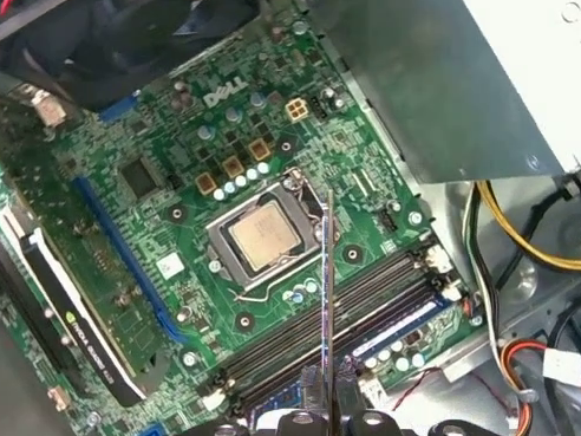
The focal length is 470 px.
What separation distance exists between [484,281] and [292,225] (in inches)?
4.76

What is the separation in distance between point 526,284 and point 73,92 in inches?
10.82

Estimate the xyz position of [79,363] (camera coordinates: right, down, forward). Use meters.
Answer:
(-0.123, 0.085, 0.277)

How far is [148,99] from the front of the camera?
0.273 metres

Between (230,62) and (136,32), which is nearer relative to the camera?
(136,32)

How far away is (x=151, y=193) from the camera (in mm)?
274

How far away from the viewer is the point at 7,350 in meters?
0.272

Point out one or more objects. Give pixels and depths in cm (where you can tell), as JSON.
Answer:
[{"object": "ram", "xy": [330, 291]}, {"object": "processor socket", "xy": [259, 239], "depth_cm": 27.2}]

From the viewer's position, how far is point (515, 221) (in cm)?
29.2

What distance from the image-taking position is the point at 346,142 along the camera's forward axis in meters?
0.277

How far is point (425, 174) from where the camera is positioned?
268mm

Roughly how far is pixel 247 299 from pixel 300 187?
73 millimetres

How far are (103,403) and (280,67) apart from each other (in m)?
0.223

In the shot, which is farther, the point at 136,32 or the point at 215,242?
the point at 215,242

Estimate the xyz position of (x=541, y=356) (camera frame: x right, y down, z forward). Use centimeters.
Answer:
(13.5, 7.4, 24.9)

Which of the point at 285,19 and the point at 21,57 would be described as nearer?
the point at 21,57

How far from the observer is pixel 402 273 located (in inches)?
10.82

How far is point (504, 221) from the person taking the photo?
0.249 meters
